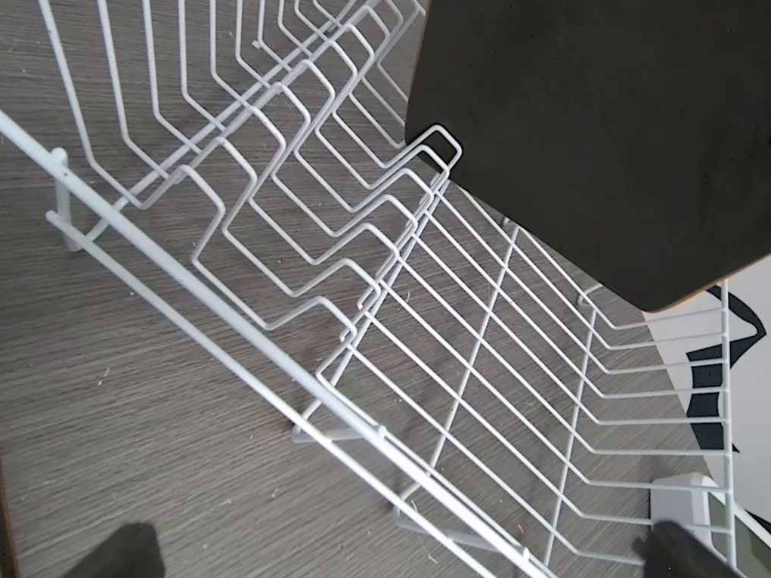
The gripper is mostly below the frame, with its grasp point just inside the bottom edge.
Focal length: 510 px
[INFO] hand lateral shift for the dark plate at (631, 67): 4in right
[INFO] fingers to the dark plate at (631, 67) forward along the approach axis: 7in
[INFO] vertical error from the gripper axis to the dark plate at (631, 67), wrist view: 2in up
